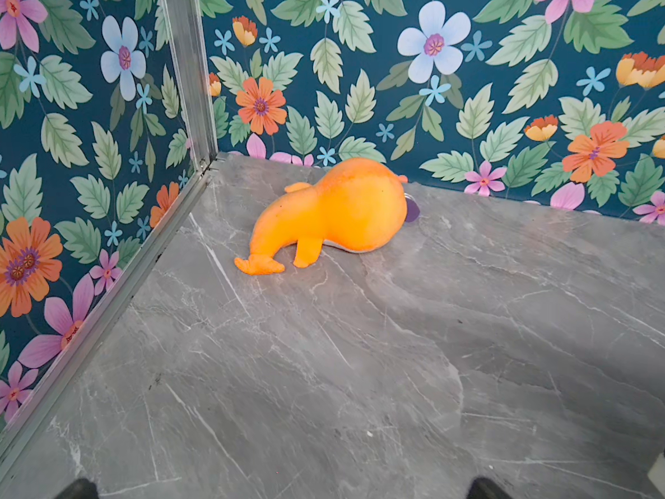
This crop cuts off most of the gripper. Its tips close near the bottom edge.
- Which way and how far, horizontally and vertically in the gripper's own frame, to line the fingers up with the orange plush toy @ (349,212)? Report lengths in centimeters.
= 7.2 right, then 4.5 down
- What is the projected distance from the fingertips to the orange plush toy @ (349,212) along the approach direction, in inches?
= 14.7
